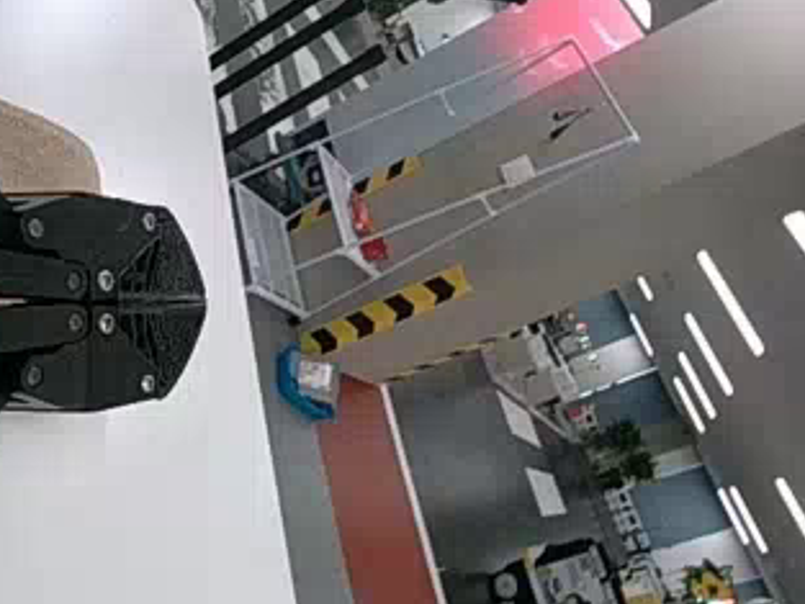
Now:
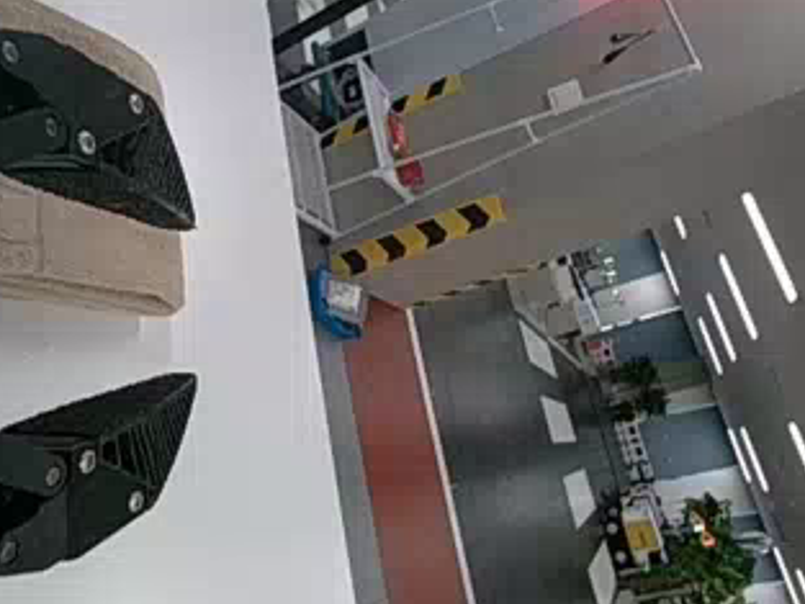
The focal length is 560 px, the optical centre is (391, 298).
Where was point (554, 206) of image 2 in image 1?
[517, 274]
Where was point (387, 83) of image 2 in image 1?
[348, 167]
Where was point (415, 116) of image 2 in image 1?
[376, 196]
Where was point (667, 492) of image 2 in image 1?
[666, 561]
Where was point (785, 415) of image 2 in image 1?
[772, 471]
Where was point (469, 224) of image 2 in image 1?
[435, 297]
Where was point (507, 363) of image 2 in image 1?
[489, 436]
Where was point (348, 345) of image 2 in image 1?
[321, 426]
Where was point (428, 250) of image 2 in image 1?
[396, 325]
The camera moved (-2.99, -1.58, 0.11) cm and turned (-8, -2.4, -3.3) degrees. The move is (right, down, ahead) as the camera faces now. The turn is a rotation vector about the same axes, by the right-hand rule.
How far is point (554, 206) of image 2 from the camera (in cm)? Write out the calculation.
Same point in image 1: (517, 274)
Lens distortion: small
Corrected for the turn = (517, 274) rotated by (8, 2.4, 3.3) degrees = (548, 202)
Parallax in x = 548 − 554 = -6 px, too small to triangulate
Estimated depth ≈ 228.9 cm
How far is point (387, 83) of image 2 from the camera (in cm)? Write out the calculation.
Same point in image 1: (348, 167)
Lens distortion: small
Corrected for the turn = (348, 167) rotated by (8, 2.4, 3.3) degrees = (380, 80)
Parallax in x = 380 − 387 = -7 px, too small to triangulate
Estimated depth ≈ 263.4 cm
